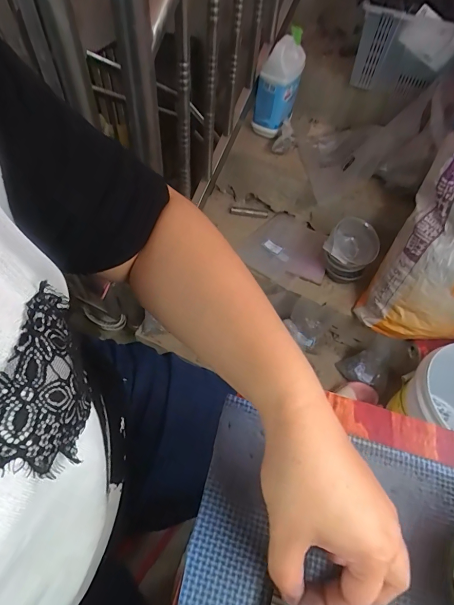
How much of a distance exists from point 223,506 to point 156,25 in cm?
62.5

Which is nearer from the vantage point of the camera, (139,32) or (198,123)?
(139,32)

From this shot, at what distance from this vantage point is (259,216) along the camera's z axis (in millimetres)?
1194

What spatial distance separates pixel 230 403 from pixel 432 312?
70.9cm

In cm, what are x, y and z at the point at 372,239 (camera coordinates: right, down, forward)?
(38.9, -16.9, 95.7)

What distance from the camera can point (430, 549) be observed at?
25.5 centimetres

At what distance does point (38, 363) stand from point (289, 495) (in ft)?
0.50

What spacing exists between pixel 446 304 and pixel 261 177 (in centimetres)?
65.3

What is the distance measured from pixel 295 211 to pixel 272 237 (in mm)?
115

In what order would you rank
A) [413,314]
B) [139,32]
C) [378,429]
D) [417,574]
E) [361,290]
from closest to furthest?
[417,574] < [378,429] < [139,32] < [413,314] < [361,290]

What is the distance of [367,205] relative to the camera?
1032 millimetres

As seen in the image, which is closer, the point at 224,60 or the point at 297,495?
the point at 297,495

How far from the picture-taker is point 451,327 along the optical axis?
84.1 centimetres

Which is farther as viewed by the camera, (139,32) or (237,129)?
(237,129)

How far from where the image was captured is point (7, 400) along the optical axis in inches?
6.65

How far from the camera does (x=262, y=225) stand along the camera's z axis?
119.8 centimetres

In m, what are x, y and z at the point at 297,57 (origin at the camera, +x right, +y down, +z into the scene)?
(0.196, -0.685, 0.997)

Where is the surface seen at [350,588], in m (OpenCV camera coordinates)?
(0.069, 0.159, 0.199)

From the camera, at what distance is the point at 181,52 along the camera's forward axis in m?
0.65

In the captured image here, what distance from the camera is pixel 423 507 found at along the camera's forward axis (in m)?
0.27

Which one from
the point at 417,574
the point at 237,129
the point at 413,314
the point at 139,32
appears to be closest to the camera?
the point at 417,574

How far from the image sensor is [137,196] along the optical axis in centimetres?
27.9

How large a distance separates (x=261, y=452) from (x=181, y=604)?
10.8 centimetres
